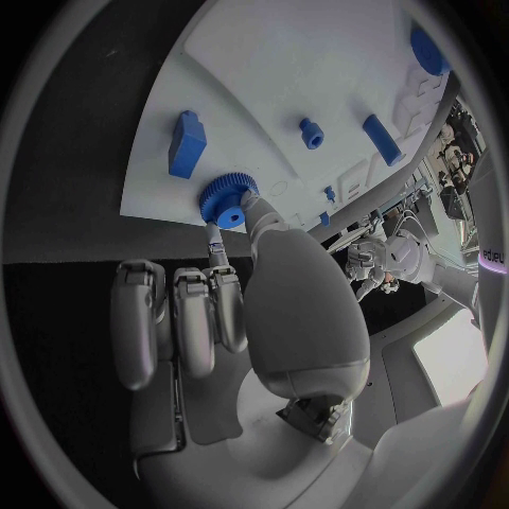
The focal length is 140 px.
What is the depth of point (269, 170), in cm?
12.6
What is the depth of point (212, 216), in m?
0.134
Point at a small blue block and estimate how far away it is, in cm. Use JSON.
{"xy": [188, 143], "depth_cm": 5.3}
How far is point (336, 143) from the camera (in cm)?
10.2
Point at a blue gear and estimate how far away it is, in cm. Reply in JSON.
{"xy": [220, 202], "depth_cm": 12.3}
